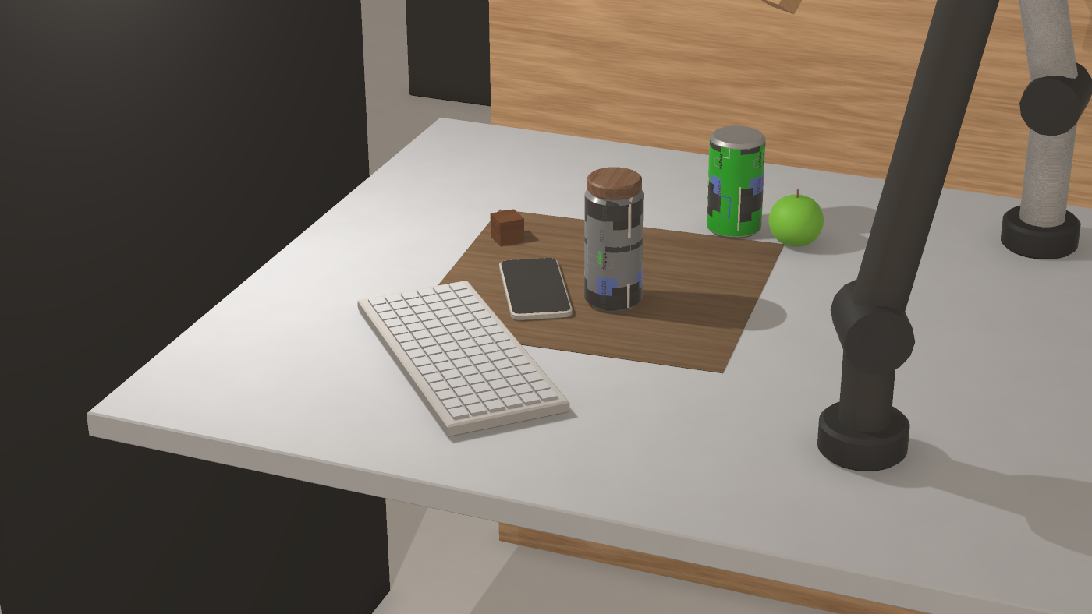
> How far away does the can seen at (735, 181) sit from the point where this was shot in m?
Roughly 2.30 meters from the viewpoint.
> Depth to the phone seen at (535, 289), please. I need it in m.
2.20 meters, roughly.
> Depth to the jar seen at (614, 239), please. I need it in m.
2.12 meters, roughly.
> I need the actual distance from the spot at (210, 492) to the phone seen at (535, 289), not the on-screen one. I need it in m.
approx 0.58 meters
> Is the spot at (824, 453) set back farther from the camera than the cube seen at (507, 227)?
No.
